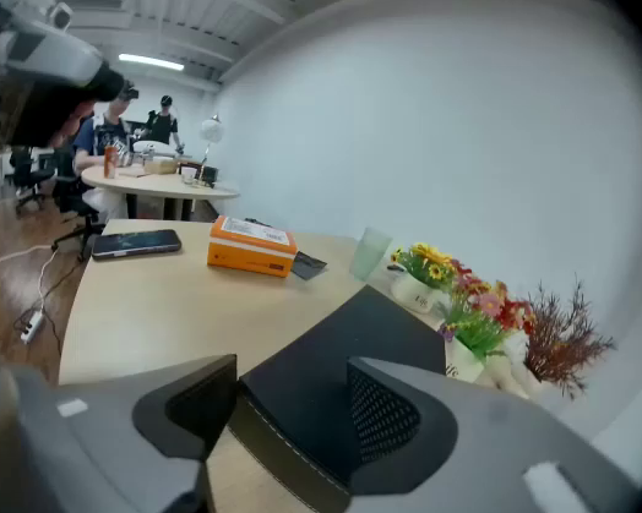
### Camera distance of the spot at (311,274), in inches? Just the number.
16.7

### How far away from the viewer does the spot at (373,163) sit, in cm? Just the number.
94.5

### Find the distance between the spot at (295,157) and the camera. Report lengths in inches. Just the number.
52.9

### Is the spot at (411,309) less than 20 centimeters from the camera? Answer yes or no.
no

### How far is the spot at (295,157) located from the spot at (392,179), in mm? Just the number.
811

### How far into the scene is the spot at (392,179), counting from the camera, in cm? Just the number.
88.1

